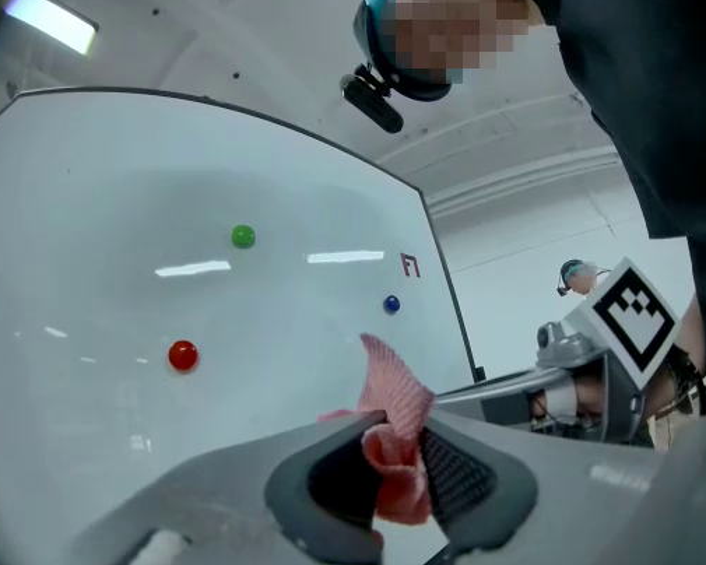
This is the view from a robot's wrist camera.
Please tell me the depth of the point at <536, 386> as seen from the camera. (Unit: m)
0.10
Q: distance between the point at <442, 167> and the point at <509, 224> in m?
1.02
Which of the point at <455, 200> or the point at <438, 143> is the shorter distance from the camera?
point at <455, 200>
